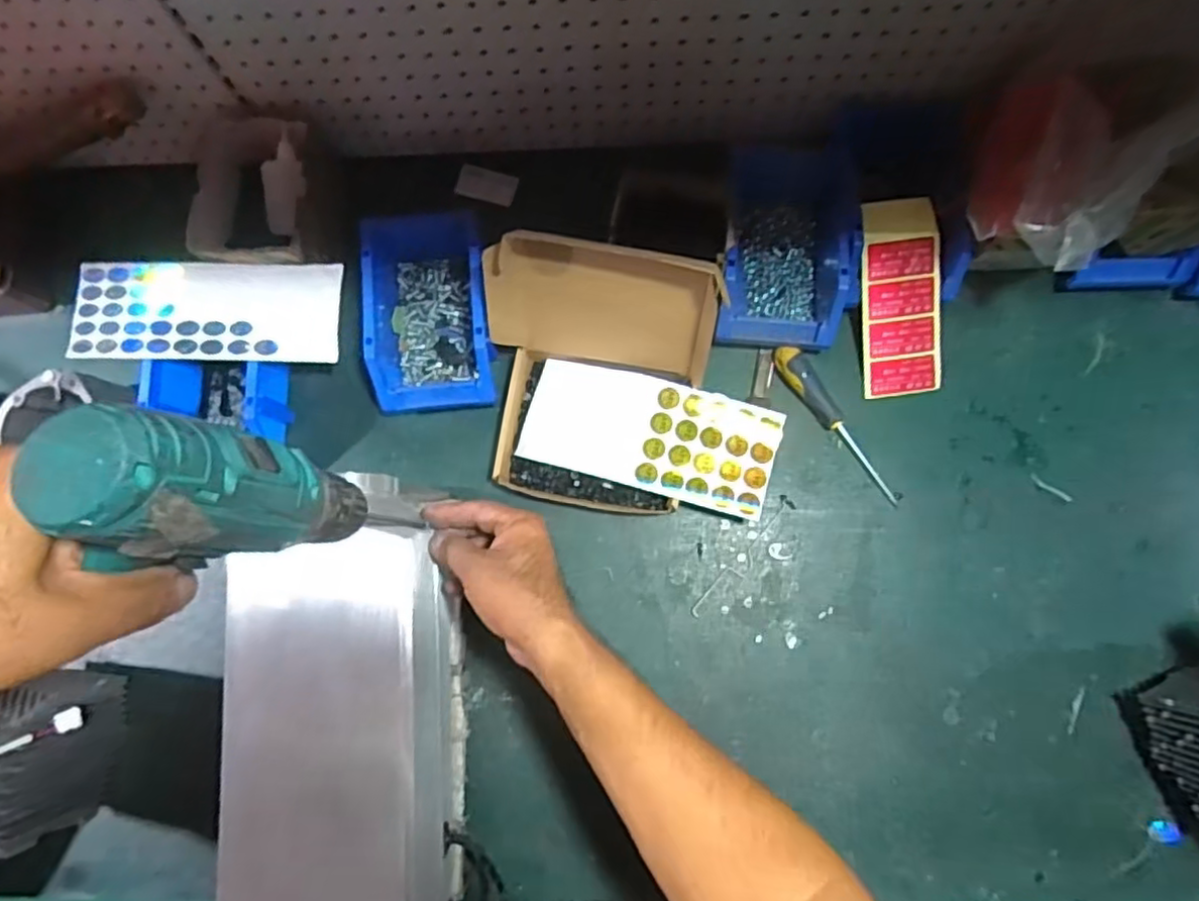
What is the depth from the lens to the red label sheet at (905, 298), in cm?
66.1
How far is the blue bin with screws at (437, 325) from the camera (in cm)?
67.6
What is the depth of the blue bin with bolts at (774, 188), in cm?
67.4
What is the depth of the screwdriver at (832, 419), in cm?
66.6
